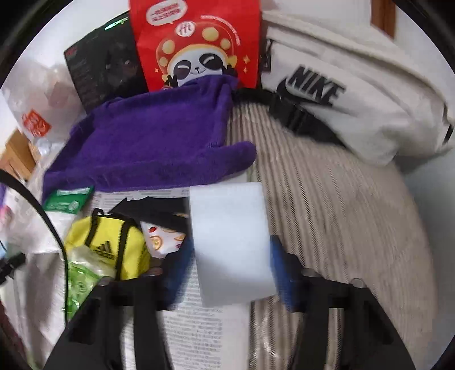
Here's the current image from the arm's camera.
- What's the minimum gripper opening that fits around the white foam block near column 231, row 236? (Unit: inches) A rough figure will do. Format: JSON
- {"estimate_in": 2}
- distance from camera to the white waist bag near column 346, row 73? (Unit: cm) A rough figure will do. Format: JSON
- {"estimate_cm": 15}
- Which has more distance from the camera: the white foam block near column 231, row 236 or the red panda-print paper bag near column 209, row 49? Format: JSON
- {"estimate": "red panda-print paper bag"}
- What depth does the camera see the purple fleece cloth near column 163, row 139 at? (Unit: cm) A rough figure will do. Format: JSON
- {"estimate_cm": 24}
